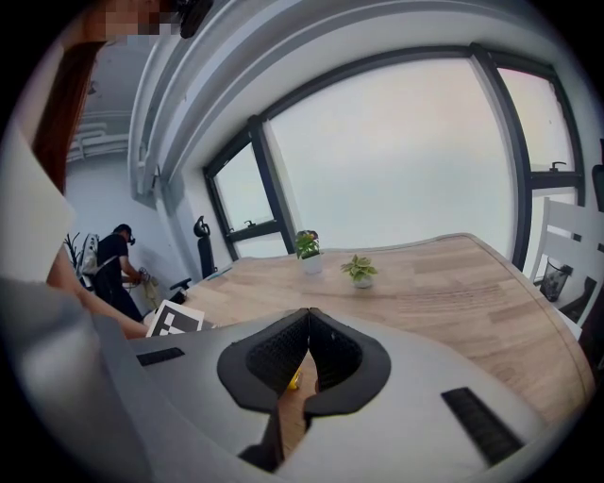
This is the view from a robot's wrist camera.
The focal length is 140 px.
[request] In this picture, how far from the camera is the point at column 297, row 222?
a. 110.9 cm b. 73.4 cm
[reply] a. 110.9 cm
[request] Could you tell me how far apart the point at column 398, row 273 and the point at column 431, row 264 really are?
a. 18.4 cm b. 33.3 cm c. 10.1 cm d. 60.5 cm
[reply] c. 10.1 cm
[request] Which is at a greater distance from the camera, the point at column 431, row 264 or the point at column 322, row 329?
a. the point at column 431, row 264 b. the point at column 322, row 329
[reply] a. the point at column 431, row 264
